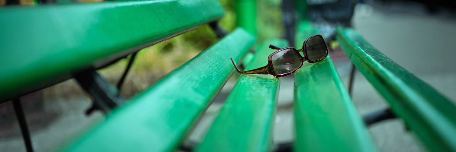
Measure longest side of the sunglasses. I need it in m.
0.140 m
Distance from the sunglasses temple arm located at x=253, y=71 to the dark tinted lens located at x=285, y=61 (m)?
0.053 m
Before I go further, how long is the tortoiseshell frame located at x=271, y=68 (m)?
0.141 m
